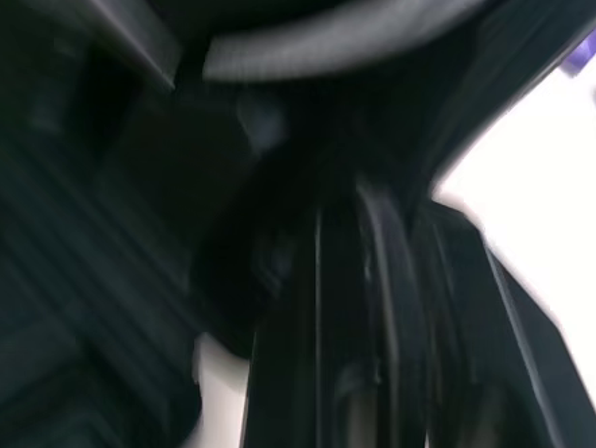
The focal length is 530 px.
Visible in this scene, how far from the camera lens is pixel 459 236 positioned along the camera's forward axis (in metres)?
0.069

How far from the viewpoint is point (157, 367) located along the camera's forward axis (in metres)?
0.128

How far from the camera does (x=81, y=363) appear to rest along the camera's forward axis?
12.8 cm

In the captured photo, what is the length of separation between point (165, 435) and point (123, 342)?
0.94 inches

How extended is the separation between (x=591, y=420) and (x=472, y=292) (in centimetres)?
1.9

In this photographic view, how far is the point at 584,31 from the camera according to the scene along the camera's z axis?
63mm

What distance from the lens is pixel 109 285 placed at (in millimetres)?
127

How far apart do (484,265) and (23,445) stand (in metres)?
0.112

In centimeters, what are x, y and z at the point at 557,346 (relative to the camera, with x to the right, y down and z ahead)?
(3.1, 1.5, 6.2)

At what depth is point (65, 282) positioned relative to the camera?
0.129 meters

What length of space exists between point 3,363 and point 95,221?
4.0 centimetres

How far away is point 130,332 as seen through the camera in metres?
0.127

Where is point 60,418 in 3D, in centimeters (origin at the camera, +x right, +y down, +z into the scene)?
(-5.5, 4.5, 12.6)

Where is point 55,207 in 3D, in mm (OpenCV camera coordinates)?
(-57, -4, 129)

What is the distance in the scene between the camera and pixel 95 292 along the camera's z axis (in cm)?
12.8

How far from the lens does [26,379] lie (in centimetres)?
12.8

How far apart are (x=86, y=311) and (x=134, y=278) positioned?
14mm

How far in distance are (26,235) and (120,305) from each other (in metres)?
0.029
